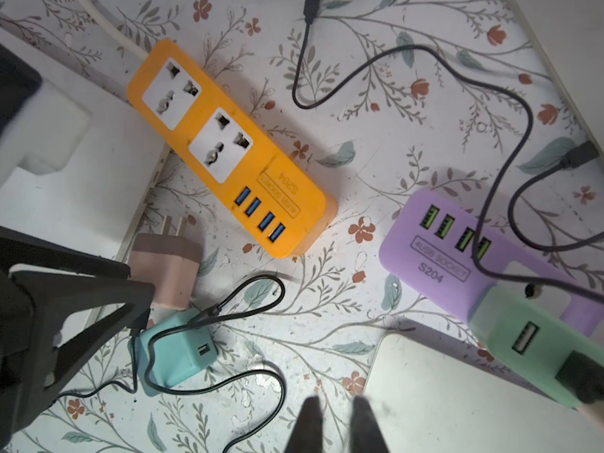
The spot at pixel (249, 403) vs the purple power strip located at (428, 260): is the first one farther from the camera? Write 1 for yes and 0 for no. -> 1
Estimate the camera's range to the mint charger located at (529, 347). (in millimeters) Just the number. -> 117
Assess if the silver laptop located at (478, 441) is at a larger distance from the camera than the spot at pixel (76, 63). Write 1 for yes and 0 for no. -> 0
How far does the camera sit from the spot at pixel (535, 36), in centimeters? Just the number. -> 17.6
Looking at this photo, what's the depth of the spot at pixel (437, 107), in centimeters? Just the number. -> 20.3
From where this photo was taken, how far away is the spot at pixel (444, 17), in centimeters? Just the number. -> 20.3
